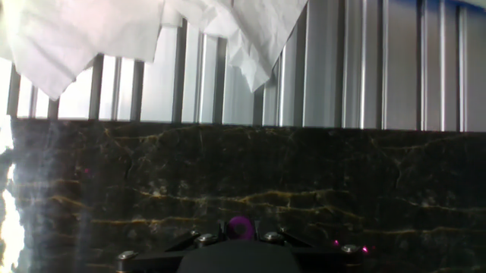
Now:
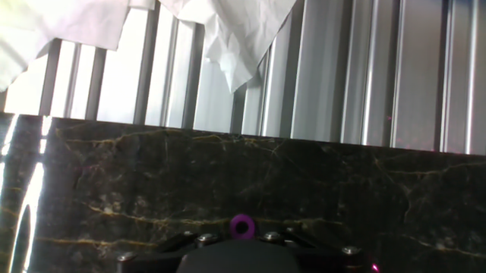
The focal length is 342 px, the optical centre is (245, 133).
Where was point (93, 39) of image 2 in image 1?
[131, 52]
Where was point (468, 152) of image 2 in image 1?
[443, 129]
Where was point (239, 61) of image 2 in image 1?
[259, 66]
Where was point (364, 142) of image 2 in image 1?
[362, 126]
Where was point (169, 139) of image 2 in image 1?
[203, 133]
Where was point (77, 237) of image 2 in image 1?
[130, 218]
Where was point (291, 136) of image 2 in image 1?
[303, 125]
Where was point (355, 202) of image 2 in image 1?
[357, 174]
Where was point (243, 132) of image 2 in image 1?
[263, 123]
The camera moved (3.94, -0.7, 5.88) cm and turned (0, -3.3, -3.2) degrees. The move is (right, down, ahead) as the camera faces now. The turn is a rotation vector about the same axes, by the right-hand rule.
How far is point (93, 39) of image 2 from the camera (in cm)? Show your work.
Match in image 1: (131, 52)
Lens distortion: small
With the camera's turn undone = (131, 52) rotated by (0, 3.3, 3.2) degrees = (157, 48)
Parallax in x = 157 - 93 = 64 px
Pixels from centre = 157 - 245 = -88 px
Depth = (focal length * move right - pixels from centre * move ahead) / parallax = (342 * 3.94 - (-88) * 5.88) / 64 = (1347.48 - (-517.44)) / 64 = 1864.92 / 64 = 29.1 cm
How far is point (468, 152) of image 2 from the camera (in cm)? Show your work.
Match in image 1: (443, 129)
Lens distortion: small
With the camera's turn undone = (443, 129) rotated by (0, 3.3, 3.2) degrees = (470, 141)
Parallax in y = 141 - 152 = -11 px
Pixels from centre = 141 - 133 = 8 px
Depth = (focal length * move down - pixels from centre * move ahead) / parallax = (342 * (-0.7) - 8 * 5.88) / (-11) = (-239.4 - 47.04) / (-11) = -286.44 / (-11) = 26.0 cm
